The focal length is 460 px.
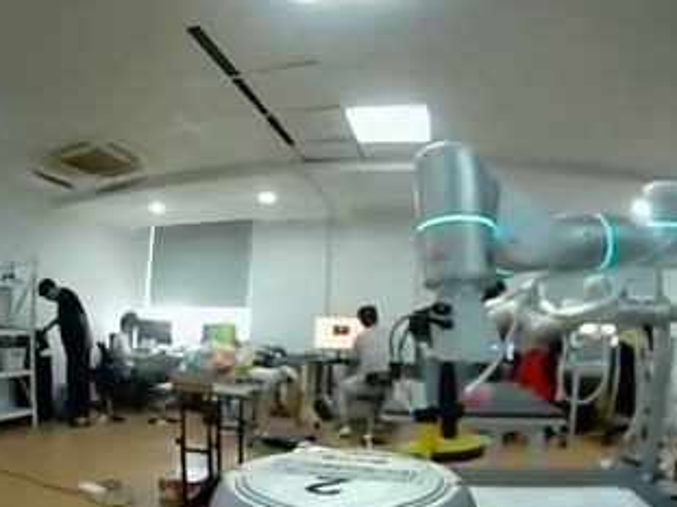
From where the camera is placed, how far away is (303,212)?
5.274 meters

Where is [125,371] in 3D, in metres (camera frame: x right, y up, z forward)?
(-2.387, -1.215, 4.617)

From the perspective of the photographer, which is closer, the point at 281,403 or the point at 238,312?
the point at 281,403

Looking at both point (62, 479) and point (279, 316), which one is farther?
point (279, 316)

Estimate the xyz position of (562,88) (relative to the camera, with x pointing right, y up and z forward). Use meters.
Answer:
(1.456, 1.175, 2.696)

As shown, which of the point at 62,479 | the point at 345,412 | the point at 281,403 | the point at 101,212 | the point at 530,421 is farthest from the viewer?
the point at 101,212

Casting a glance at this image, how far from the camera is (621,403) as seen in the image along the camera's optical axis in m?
2.447

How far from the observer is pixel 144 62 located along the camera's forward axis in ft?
8.196

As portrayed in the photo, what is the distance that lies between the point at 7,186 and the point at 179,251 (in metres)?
2.290

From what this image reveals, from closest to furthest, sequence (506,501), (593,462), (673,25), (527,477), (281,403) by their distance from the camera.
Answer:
1. (506,501)
2. (527,477)
3. (673,25)
4. (593,462)
5. (281,403)

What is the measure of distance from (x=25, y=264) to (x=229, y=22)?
3601 mm

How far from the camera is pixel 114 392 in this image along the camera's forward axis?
4.531 m

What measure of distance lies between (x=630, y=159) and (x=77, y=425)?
5890mm

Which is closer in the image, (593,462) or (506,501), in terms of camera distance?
(506,501)

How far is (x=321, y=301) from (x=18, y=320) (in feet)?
11.250

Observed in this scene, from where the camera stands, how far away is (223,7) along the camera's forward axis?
2093 mm

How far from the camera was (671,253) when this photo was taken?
0.690m

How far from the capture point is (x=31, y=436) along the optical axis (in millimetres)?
3312

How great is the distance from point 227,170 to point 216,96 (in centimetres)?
139.2

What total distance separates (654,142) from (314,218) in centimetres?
361.8

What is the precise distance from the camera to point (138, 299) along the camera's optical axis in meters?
5.676

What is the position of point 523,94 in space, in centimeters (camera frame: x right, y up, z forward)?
(123.4, 114.2, 286.8)

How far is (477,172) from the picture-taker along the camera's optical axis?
56.9 centimetres
